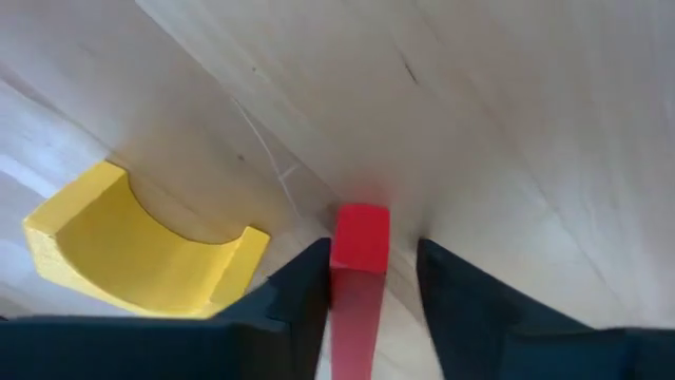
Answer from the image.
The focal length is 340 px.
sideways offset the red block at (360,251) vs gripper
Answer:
Roughly 0.5 centimeters left for the red block at (360,251).
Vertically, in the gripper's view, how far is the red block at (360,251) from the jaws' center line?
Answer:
Shift 1.1 centimeters up to line up.
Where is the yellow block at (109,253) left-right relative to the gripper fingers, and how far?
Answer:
That's 8.0 centimeters left.
